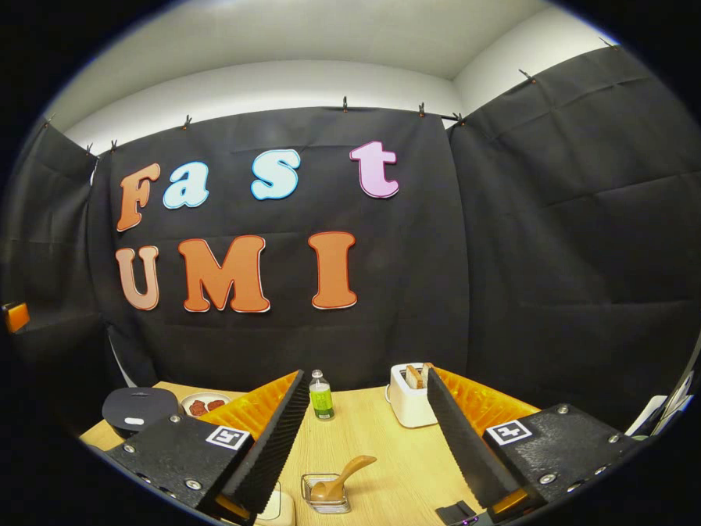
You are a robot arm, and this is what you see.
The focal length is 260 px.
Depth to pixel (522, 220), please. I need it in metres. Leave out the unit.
0.696
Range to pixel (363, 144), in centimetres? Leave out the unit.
88.8
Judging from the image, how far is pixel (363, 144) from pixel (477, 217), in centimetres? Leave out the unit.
56.8
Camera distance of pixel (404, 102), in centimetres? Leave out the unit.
121.5
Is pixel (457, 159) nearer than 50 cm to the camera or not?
No.
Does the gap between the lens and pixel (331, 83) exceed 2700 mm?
No.
